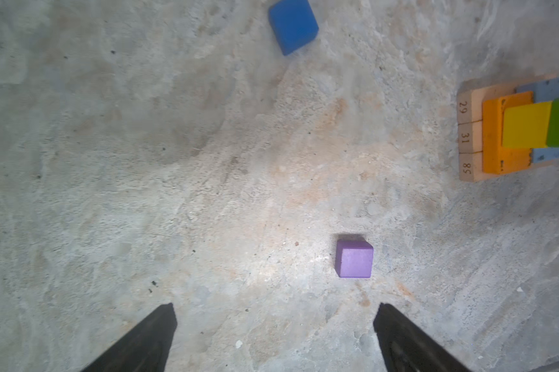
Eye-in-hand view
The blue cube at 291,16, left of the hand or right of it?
Right, no doubt.

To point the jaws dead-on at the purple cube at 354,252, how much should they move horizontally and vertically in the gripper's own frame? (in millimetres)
Move 76 mm right and 51 mm down.

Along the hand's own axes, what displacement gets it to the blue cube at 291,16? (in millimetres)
Move the gripper 14 mm right, 126 mm up and 142 mm forward.

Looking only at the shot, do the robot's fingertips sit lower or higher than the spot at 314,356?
The robot's fingertips are higher in the shot.

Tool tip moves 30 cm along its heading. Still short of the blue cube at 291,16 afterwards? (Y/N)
N

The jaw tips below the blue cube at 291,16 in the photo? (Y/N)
Y.

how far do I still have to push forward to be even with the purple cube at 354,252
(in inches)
Approx. 3.8 in.

